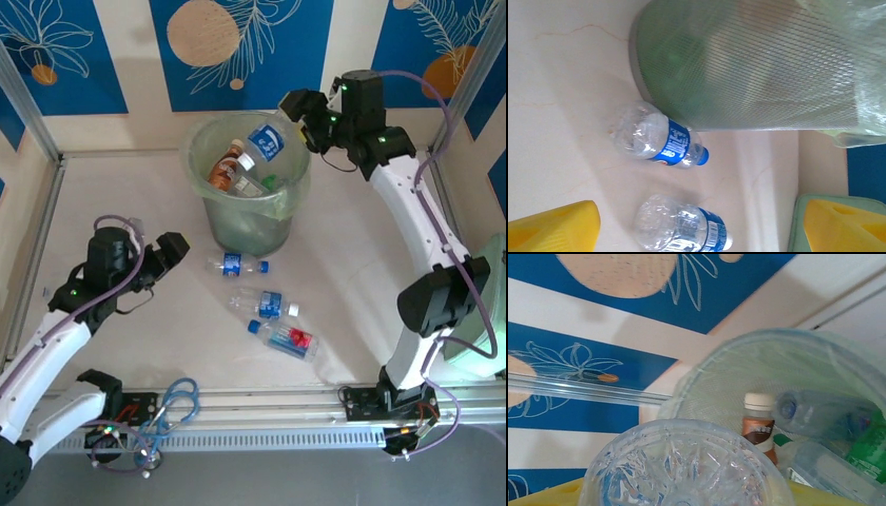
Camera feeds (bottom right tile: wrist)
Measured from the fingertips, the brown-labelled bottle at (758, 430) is 7.7 in away.
